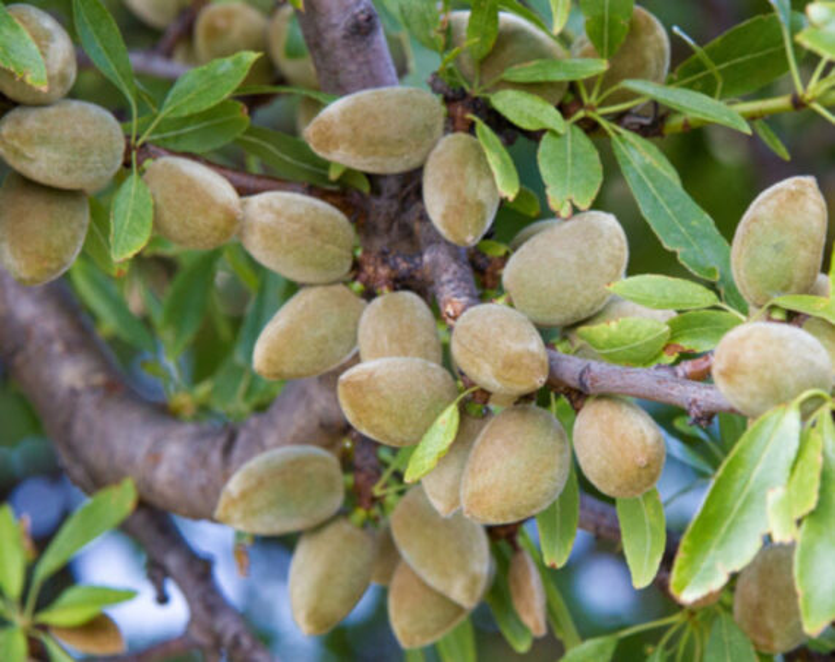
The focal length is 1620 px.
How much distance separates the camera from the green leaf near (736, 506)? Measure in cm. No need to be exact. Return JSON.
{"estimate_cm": 36}
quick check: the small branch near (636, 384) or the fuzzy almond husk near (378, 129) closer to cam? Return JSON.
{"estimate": "small branch"}
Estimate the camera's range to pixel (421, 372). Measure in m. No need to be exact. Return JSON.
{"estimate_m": 0.42}
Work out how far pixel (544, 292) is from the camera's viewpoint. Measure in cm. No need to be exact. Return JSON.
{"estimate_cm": 44}
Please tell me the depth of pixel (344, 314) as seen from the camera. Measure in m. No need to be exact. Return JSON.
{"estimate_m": 0.49}
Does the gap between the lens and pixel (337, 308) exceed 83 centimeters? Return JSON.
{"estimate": false}
